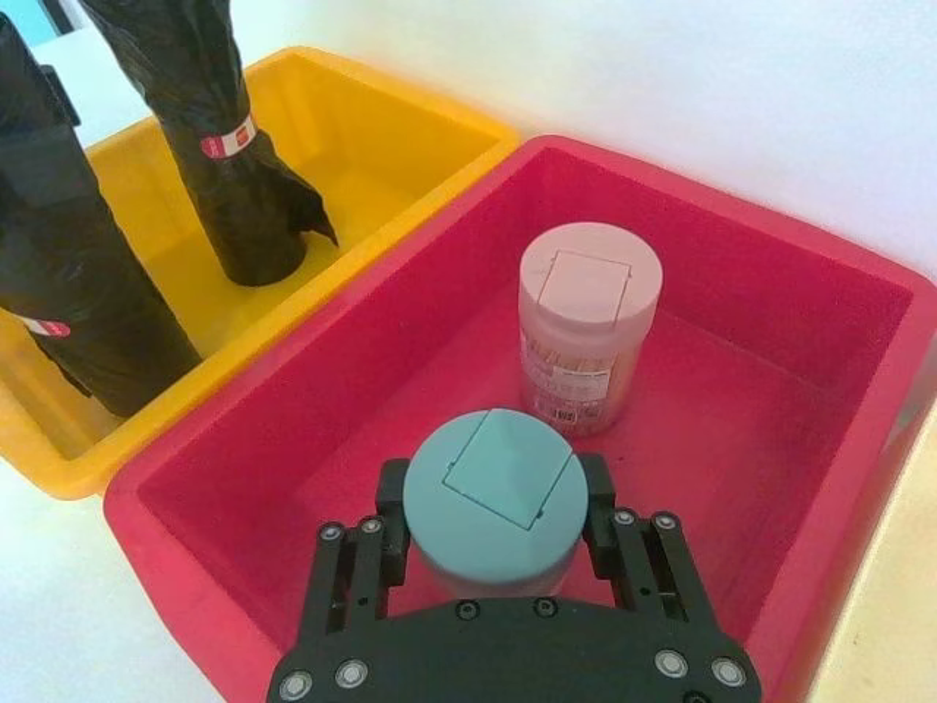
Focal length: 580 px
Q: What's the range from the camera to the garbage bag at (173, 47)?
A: ~21.2 centimetres
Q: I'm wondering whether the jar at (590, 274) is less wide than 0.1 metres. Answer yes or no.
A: yes
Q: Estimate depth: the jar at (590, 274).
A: ~19.9 centimetres
